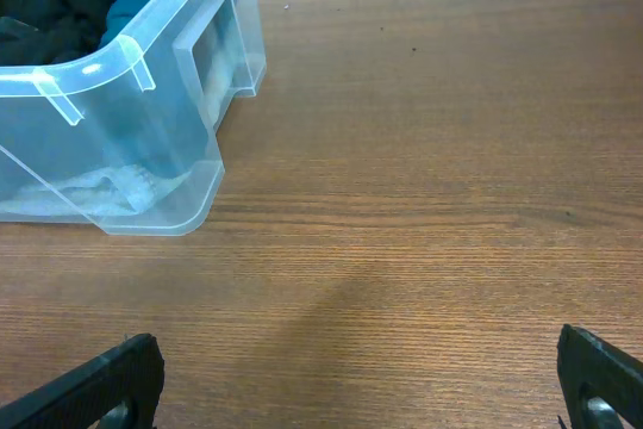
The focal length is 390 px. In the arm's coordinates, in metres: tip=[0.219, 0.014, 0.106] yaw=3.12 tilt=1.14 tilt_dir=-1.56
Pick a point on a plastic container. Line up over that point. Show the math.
Plastic container: at (92, 144)
Going straight down, the gripper lands: below the image
Gap right in the image: about -0.139 m
Gap up in the image: about 0.125 m
Image right, in the arm's axes = (cos(yaw), sin(yaw)) = (cos(3.12), sin(3.12)) = (-1.000, 0.022)
Image up, in the arm's axes = (-sin(yaw), cos(yaw)) = (-0.022, -1.000)
Move = gap right * image right + gap up * image up = -0.139 * (-1.000, 0.022) + 0.125 * (-0.022, -1.000) = (0.136, -0.128) m
Target = tip + move = (0.219, 0.014) + (0.136, -0.128) = (0.355, -0.114) m
Length of the move = sqrt(0.136^2 + (-0.128)^2) = 0.187 m
Lined up to begin with (within 0.02 m)? 0.187 >= 0.02, so no
